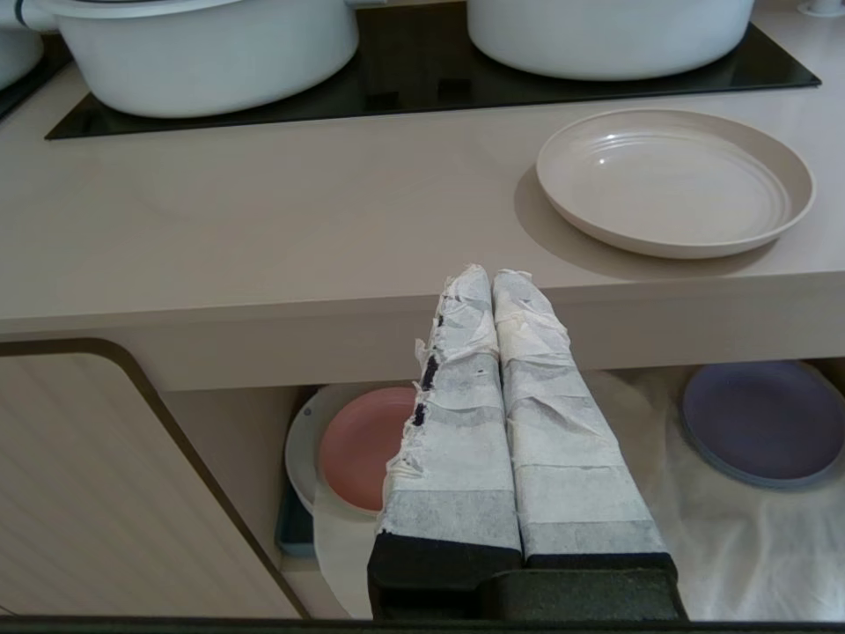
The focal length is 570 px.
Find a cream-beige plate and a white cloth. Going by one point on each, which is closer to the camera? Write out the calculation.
Cream-beige plate: pixel (678, 183), depth ≈ 46.1 cm
White cloth: pixel (772, 549), depth ≈ 71.2 cm
Comparison: 46.1 < 71.2
Answer: cream-beige plate
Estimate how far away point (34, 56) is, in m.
0.732
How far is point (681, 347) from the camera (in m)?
0.433
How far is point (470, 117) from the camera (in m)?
0.571
